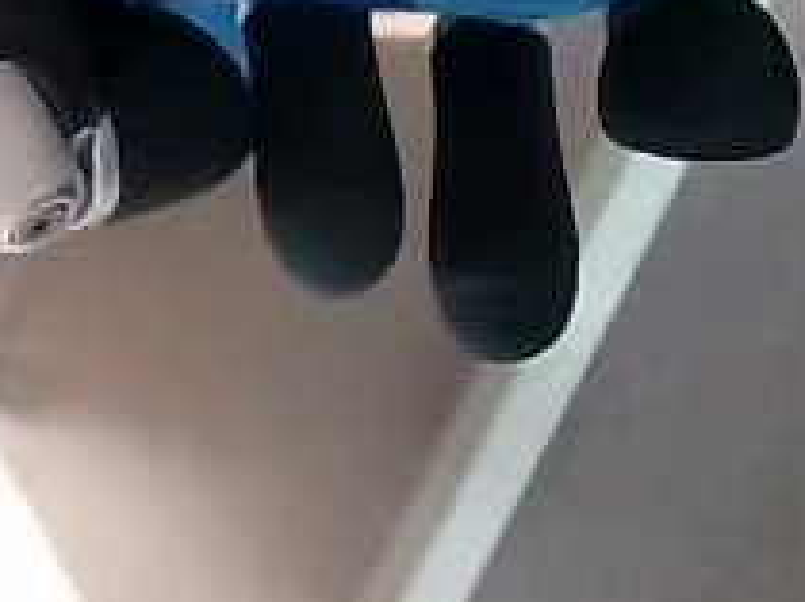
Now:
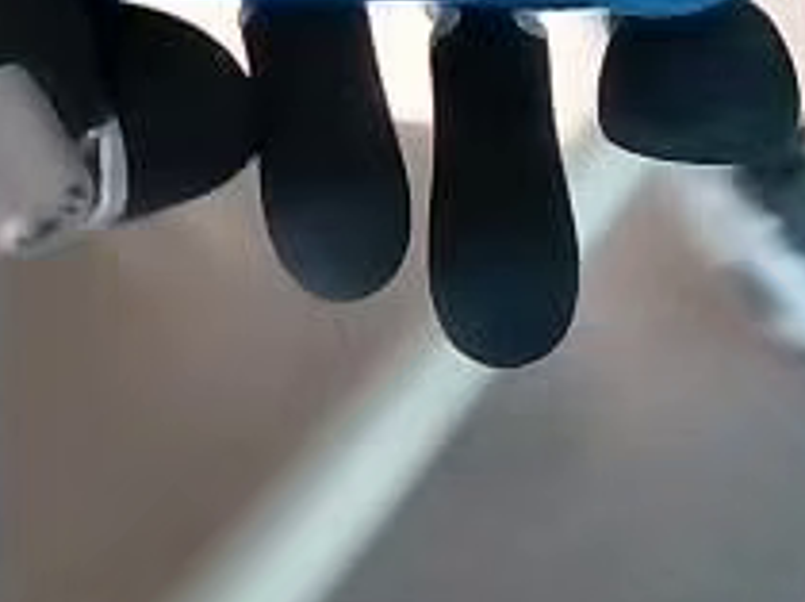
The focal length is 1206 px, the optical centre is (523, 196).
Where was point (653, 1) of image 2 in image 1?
on the gripper
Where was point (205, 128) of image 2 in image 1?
on the gripper
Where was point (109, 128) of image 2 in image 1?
on the gripper
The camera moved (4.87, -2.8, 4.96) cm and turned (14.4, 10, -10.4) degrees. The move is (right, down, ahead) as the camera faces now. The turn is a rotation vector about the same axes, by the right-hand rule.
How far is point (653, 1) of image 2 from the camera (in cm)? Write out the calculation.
In image 1: it moves with the camera, so can't triangulate
Depth by eye ~ 7.4 cm
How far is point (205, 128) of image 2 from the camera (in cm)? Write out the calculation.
In image 1: it moves with the camera, so can't triangulate
Depth by eye ~ 11.6 cm
